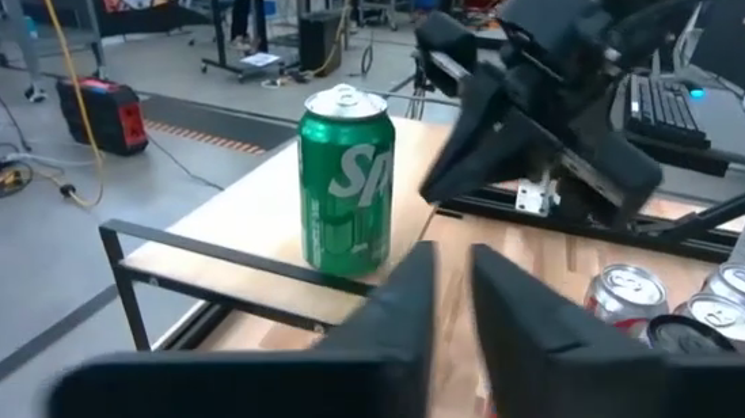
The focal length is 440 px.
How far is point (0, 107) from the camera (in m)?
2.93
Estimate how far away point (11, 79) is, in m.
3.55
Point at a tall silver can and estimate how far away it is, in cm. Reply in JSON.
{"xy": [742, 282], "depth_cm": 38.6}
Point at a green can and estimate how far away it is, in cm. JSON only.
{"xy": [345, 126], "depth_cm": 25.7}
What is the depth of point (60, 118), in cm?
299.8
